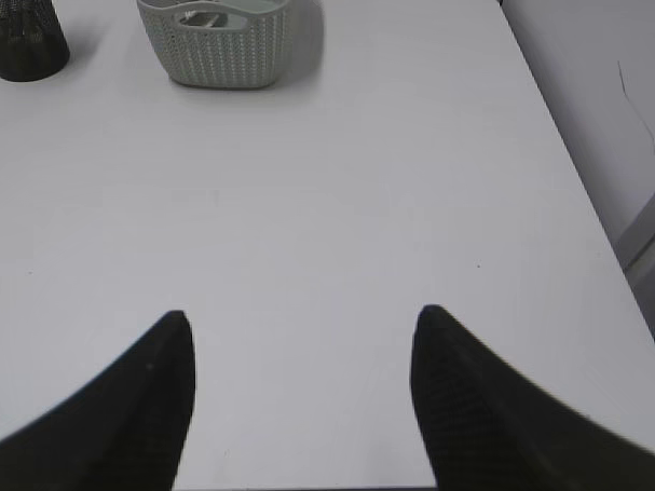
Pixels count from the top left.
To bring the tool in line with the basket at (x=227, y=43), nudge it left.
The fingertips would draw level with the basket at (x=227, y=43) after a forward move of 41.0 centimeters.
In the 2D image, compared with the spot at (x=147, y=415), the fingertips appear higher.
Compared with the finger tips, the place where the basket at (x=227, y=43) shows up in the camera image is higher.
